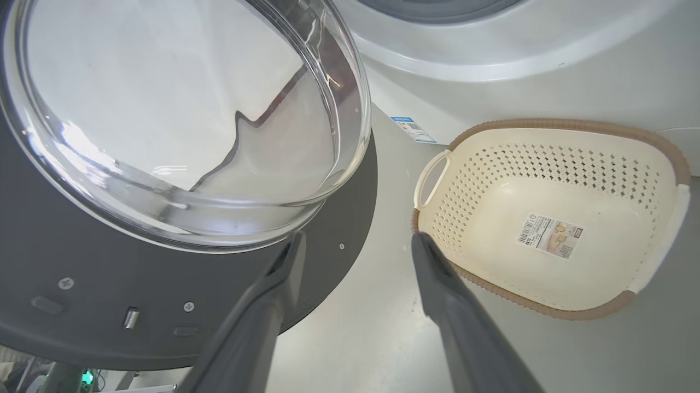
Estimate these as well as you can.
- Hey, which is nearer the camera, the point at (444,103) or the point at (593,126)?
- That would be the point at (593,126).
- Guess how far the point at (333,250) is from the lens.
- About 327 mm.
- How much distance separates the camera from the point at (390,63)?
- Roughly 439 mm.
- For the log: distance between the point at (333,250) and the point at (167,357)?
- I get 186 mm.
